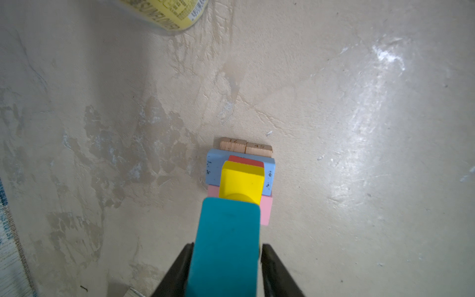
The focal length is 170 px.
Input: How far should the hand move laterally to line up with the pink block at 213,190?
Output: Estimate: 1.2cm to the left.
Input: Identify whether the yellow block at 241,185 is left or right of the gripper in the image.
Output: My answer: right.
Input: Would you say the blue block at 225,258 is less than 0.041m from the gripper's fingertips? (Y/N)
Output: Y.
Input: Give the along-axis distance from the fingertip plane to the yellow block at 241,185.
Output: I'd say 3.0cm.
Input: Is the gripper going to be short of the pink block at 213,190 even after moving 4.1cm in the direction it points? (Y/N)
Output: Y.
